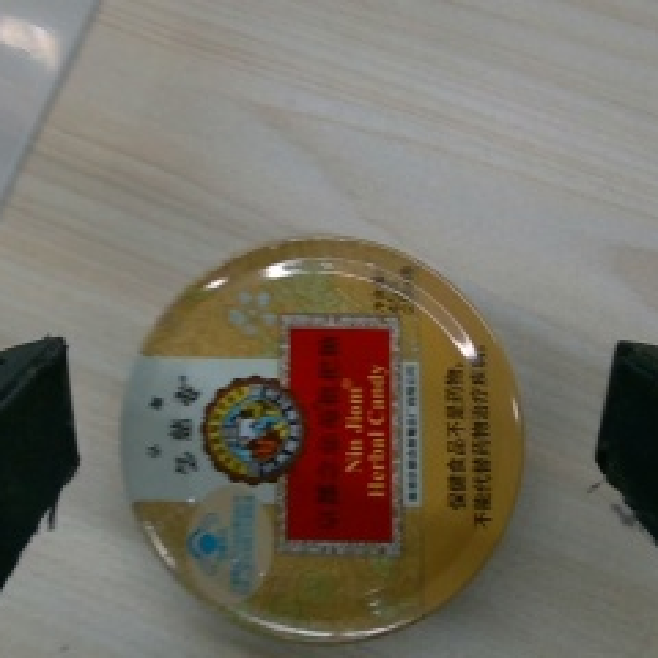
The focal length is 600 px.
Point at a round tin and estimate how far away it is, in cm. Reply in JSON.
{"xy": [322, 429], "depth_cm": 10.4}
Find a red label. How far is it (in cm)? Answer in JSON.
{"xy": [338, 500], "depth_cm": 10.2}
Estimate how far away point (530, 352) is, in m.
0.13
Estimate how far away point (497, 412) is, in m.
0.10
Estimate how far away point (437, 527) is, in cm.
10.2
